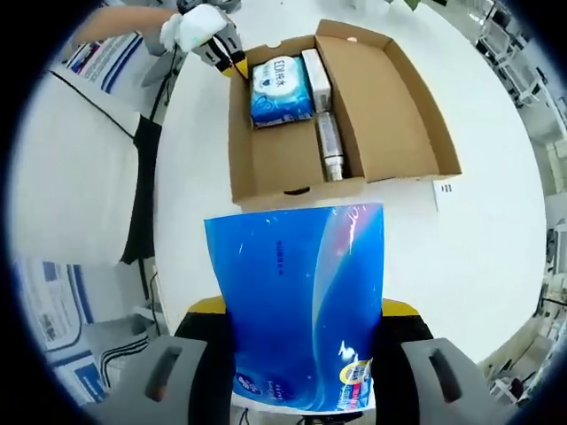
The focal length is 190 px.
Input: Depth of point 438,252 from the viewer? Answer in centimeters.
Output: 25.1 cm.
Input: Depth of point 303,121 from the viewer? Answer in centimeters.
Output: 29.0 cm.
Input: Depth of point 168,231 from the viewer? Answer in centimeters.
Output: 31.8 cm.
